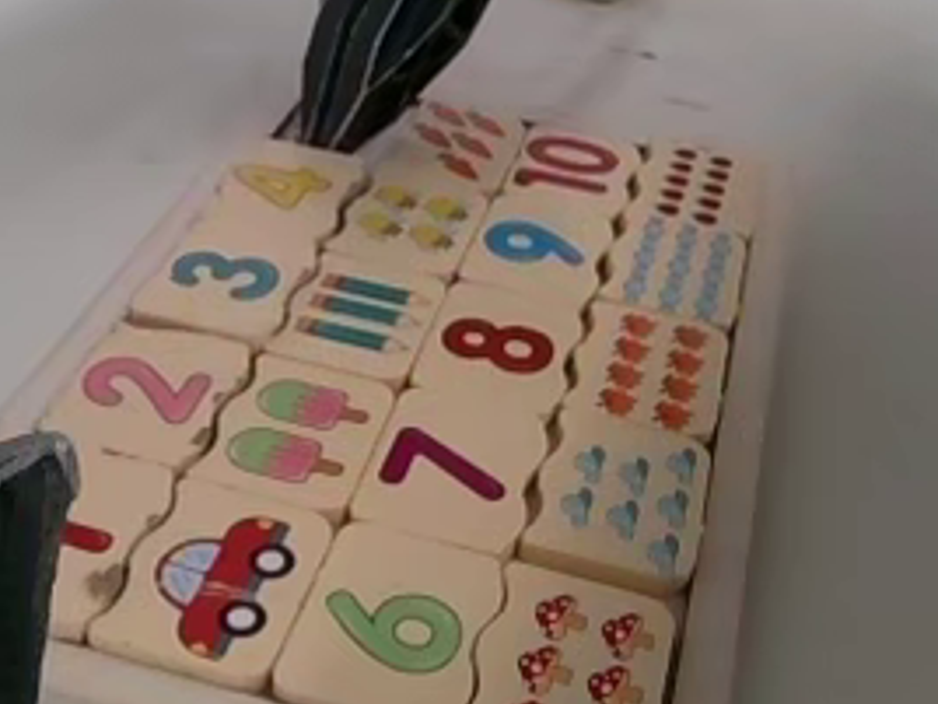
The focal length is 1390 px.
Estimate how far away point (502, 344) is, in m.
0.263
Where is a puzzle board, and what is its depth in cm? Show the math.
Location: (414, 404)
Edge pixels: (4, 408), (751, 526)
Span in pixels = √((751 - 4)² + (526 - 408)²) = 756 px
Actual span ≈ 12.9 cm
Distance from the camera = focal length × actual span / span in pixels = 1390 × 12.9 / 756 = 23.7 cm
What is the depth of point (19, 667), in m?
0.088
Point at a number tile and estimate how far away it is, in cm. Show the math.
Location: (397, 611)
Edge pixels: (308, 602), (471, 656)
Span in pixels = √((471 - 308)² + (656 - 602)²) = 172 px
Actual span ≈ 2.6 cm
Distance from the camera = focal length × actual span / span in pixels = 1390 × 2.6 / 172 = 21.0 cm
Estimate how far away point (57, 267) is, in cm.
27.5
